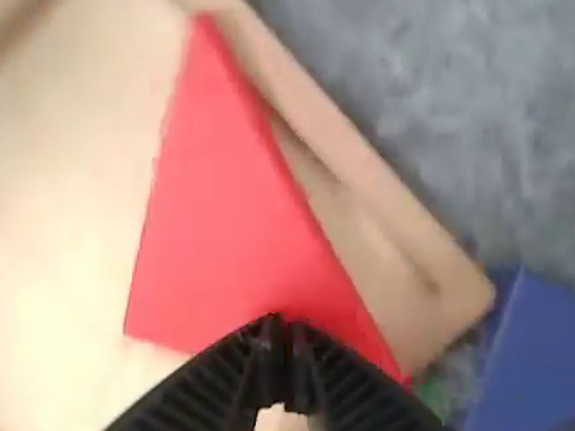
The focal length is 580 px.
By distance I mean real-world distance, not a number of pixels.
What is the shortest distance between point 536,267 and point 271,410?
7.0cm

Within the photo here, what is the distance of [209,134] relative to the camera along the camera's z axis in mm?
122

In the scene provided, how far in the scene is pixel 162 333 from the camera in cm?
13.3

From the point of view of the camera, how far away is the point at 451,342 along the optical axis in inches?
5.24

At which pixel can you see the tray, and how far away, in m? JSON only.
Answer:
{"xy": [345, 208], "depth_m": 0.130}

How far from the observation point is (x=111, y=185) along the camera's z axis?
13.2 cm

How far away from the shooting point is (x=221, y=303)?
5.12 inches

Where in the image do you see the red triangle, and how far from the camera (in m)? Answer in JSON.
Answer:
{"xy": [234, 227], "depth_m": 0.126}

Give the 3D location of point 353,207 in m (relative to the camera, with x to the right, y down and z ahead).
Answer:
(0.015, -0.002, 0.130)

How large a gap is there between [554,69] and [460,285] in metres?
0.05

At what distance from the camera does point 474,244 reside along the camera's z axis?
131mm

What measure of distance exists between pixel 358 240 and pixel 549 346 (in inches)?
1.89

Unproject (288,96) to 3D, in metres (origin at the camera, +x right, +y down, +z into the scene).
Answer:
(0.000, -0.024, 0.120)

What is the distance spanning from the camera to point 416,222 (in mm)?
122

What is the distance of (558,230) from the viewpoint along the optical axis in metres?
0.13
